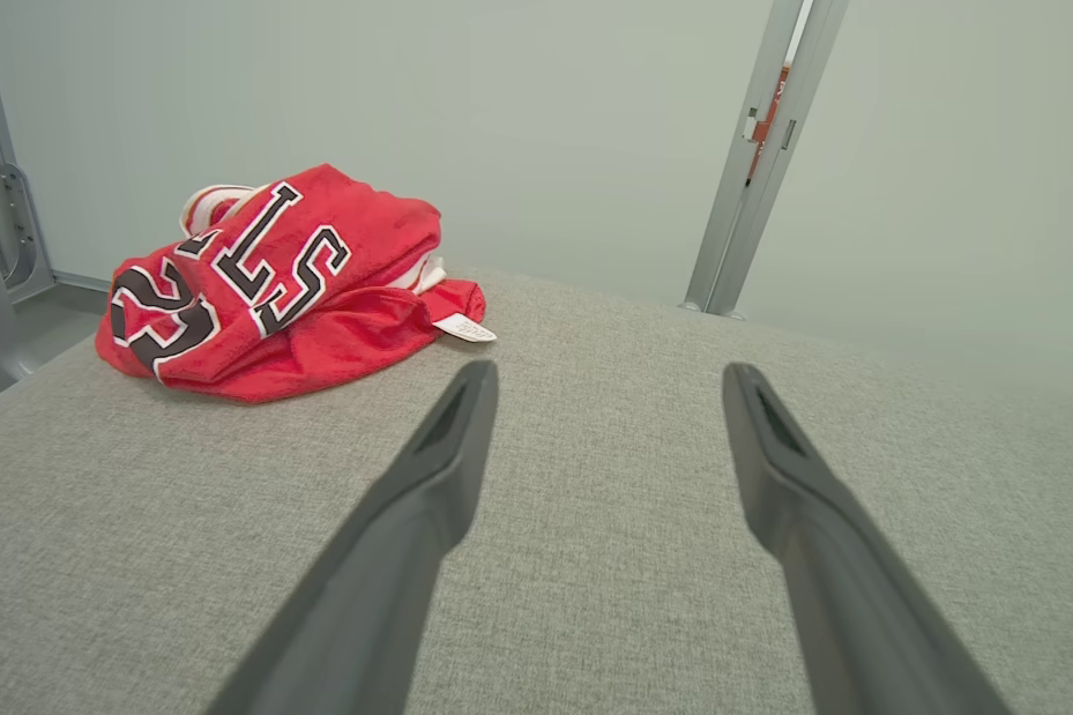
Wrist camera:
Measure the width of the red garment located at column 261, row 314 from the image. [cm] It's about 10.9 cm across.
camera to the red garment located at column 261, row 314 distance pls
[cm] I'd say 27.5 cm.
